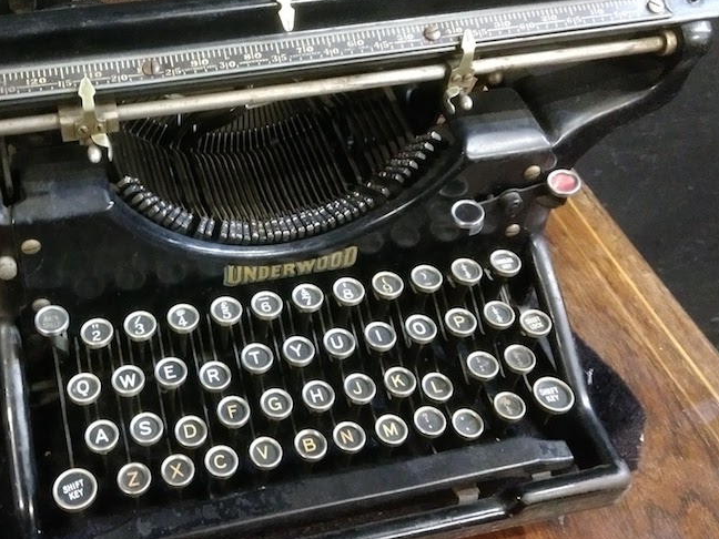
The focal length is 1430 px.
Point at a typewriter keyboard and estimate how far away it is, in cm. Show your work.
Pixel: (296, 385)
Edges: (37, 421), (550, 348)
Size in pixels = √((550 - 37)² + (421 - 348)²) = 518 px
True size ≈ 22.2 cm
Distance = focal length × true size / size in pixels = 1430 × 22.2 / 518 = 61.3 cm
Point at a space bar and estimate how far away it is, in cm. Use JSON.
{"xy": [328, 496], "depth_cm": 58.9}
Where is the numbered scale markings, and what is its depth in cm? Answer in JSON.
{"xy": [273, 53], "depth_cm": 54.9}
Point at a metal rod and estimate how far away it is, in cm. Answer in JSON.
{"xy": [270, 93], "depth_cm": 55.7}
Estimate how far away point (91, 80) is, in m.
0.54
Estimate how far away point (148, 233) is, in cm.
57.9
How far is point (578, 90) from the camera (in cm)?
61.3
